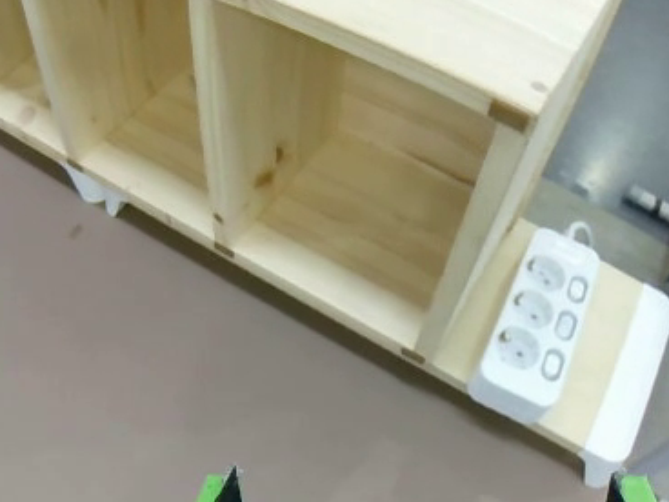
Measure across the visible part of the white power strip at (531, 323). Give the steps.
True size ≈ 7.0 cm
Endpoints: (501, 310), (577, 343)
Size in pixels = √((577 − 501)² + (343 − 310)²) = 83 px
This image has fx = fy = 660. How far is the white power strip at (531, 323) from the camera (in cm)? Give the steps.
Distance from the camera = focal length × true size ÷ size in pixels = 660 × 7.0 ÷ 83 = 55.7 cm
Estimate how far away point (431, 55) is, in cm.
31.6
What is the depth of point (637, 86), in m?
2.44
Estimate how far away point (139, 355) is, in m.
0.57
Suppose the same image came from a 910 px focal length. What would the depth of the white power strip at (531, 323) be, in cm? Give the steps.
Distance from the camera = focal length × true size ÷ size in pixels = 910 × 7.0 ÷ 83 = 76.7 cm
